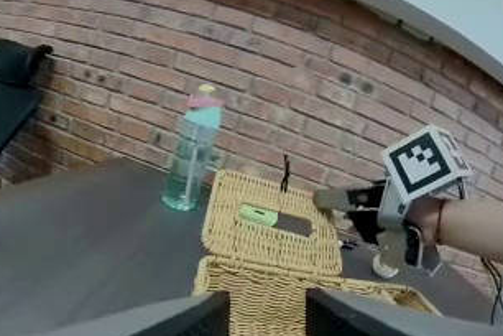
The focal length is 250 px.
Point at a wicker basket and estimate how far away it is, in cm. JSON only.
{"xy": [319, 259], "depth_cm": 30.3}
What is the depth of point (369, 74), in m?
0.703
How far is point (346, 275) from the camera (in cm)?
50.7
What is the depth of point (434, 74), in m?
0.703
